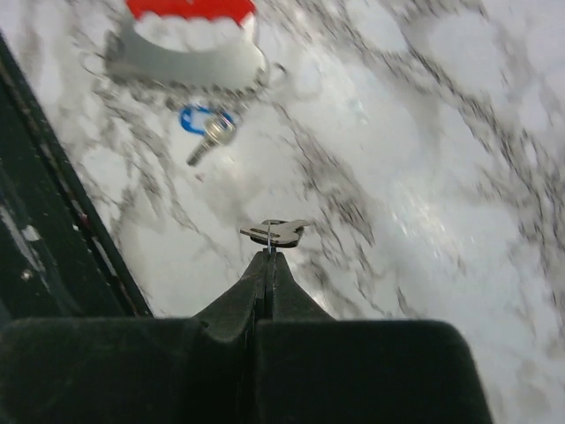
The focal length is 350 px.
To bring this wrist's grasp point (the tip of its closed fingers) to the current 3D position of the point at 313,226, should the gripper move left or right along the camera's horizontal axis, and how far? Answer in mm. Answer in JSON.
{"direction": "right", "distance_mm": 29}

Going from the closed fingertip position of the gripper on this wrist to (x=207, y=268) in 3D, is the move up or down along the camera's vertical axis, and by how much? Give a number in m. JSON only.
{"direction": "down", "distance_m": 0.029}

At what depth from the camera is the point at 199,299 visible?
30.8 centimetres

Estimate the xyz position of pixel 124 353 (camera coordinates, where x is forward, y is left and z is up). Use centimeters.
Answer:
(3.2, 1.5, -1.3)

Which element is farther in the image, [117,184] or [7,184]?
[7,184]

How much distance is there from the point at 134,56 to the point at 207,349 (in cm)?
32.3

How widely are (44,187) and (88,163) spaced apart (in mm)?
59

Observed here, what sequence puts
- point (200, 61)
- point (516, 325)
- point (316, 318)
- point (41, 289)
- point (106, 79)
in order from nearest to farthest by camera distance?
point (316, 318), point (516, 325), point (200, 61), point (106, 79), point (41, 289)

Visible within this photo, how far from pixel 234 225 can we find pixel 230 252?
0.023m

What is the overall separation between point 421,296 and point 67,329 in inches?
10.62

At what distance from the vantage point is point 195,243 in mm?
304

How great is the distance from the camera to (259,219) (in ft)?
0.949

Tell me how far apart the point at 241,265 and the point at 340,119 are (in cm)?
14.4

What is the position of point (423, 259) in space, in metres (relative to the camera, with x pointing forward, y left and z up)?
(0.263, -0.106, -0.035)

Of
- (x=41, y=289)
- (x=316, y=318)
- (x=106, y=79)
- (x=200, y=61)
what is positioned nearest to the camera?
(x=316, y=318)

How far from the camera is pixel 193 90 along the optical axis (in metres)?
0.290

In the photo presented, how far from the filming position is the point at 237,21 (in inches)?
10.89

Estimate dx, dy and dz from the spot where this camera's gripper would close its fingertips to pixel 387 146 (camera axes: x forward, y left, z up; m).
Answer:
(0.113, -0.084, 0.071)

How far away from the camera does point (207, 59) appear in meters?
0.285

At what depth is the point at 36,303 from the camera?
0.346 m

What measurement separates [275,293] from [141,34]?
294 mm

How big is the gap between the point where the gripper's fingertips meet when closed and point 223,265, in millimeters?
160

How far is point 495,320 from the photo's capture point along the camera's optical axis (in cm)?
25.6

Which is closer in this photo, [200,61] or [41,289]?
[200,61]

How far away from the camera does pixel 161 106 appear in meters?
0.299

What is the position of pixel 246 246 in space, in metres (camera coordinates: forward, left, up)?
(0.294, 0.032, -0.028)
